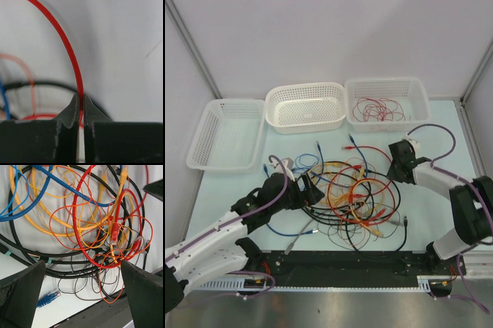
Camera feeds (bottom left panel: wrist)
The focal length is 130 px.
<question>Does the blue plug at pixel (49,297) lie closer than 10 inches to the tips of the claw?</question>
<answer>Yep</answer>
